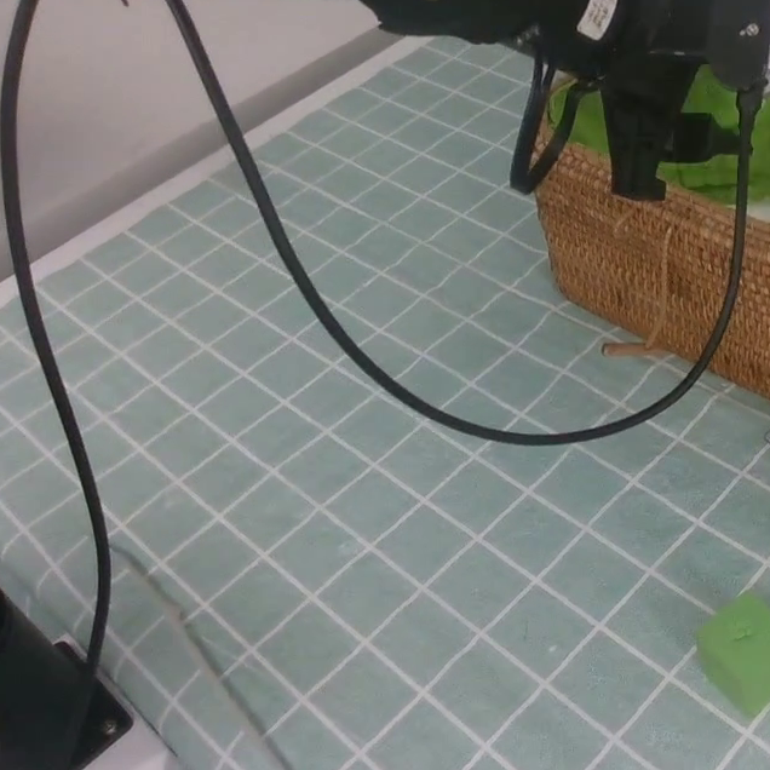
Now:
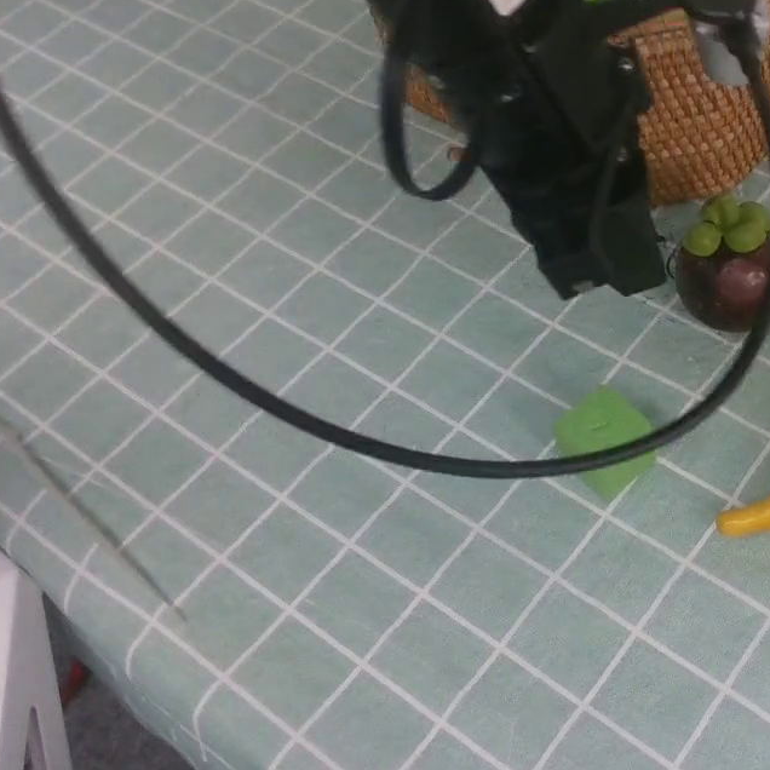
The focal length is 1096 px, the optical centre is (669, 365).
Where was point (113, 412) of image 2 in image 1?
[270, 594]
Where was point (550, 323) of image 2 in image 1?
[695, 521]
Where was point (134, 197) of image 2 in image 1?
[309, 383]
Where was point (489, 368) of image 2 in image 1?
[632, 565]
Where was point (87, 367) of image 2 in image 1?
[251, 548]
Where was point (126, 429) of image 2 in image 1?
[281, 612]
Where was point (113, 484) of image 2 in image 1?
[263, 669]
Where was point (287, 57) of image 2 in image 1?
[457, 253]
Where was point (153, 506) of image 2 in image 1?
[299, 694]
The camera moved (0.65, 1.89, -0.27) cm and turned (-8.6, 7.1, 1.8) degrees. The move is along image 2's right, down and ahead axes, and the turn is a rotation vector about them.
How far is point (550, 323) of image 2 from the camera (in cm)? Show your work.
Same point in image 1: (695, 521)
Lens distortion: small
With the camera's turn undone = (695, 521) rotated by (8.6, -7.1, -1.8) degrees = (561, 357)
Disparity in y = 357 − 323 = 34 px
Pixels from centre = 357 − 365 = -8 px
Depth = (focal length × move down − pixels from centre × move ahead) ÷ disparity = (1096 × 1.89 − (-8) × (-0.27)) ÷ 34 = (2071.44 − 2.16) ÷ 34 = 2069.28 ÷ 34 = 60.9 cm
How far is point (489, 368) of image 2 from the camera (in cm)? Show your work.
Same point in image 1: (632, 565)
Lens distortion: small
With the camera's turn undone = (632, 565) rotated by (8.6, -7.1, -1.8) degrees = (500, 403)
Disparity in y = 403 − 368 = 35 px
Pixels from centre = 403 − 365 = 38 px
Depth = (focal length × move down − pixels from centre × move ahead) ÷ disparity = (1096 × 1.89 − 38 × (-0.27)) ÷ 35 = (2071.44 − (-10.26)) ÷ 35 = 2081.7 ÷ 35 = 59.5 cm
